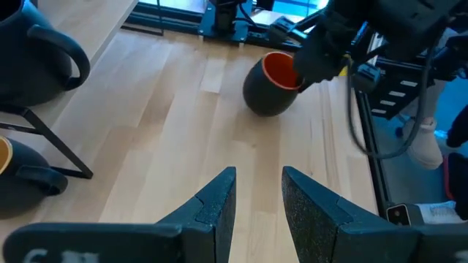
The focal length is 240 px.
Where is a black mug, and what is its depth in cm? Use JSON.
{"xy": [273, 83], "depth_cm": 40.2}
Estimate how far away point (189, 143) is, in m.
0.455
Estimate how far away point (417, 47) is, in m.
0.253
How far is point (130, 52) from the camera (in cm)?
57.1
